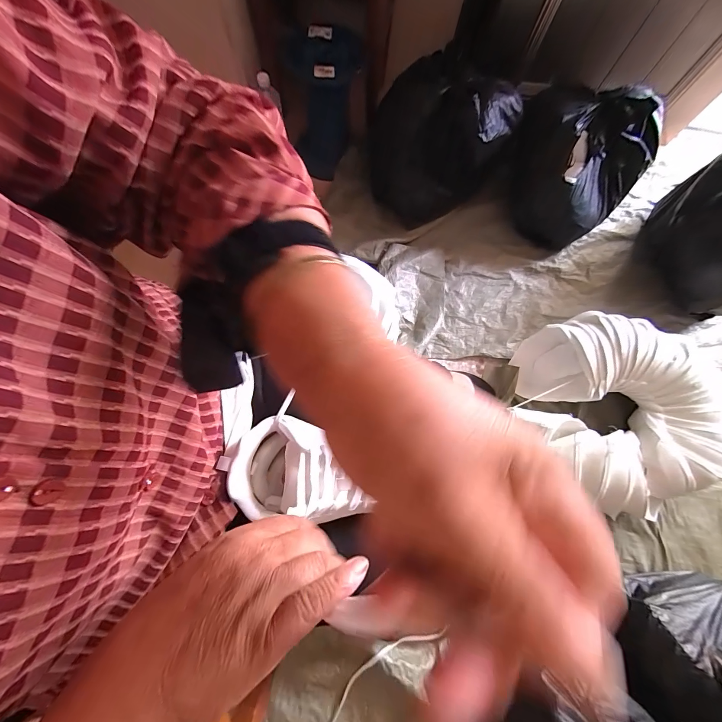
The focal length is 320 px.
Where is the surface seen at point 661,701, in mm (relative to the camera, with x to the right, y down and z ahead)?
(575, 653, 608)

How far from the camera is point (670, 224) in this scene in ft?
2.967

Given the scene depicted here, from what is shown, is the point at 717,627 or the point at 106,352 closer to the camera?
the point at 106,352

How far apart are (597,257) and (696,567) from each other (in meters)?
0.868

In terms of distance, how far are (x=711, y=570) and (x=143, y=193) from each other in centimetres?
130.0

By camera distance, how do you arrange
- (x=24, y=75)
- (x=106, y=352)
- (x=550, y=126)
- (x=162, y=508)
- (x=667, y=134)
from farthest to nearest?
(x=667, y=134), (x=550, y=126), (x=162, y=508), (x=106, y=352), (x=24, y=75)

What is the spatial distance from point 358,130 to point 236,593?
1103 millimetres

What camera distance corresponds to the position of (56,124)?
14.2 cm

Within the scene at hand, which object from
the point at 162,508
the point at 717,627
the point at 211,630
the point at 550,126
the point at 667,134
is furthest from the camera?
the point at 667,134

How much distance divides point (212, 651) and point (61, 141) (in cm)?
25.2

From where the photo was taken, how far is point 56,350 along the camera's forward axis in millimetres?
160

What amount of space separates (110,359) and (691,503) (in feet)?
4.096

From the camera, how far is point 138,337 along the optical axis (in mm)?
208

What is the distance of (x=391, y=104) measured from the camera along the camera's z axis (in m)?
0.815

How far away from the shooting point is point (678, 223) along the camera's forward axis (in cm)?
87.7

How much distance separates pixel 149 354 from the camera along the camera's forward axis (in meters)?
0.219

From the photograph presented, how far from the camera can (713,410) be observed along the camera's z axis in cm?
70.3

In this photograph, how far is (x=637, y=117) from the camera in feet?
2.608

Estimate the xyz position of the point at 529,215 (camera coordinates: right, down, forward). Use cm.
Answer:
(50.6, -43.9, 95.6)

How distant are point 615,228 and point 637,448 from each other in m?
0.768

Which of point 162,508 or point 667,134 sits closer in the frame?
point 162,508

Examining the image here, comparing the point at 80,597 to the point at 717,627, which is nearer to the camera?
the point at 80,597

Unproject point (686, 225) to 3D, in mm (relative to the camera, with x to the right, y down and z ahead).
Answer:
(885, -369, 864)
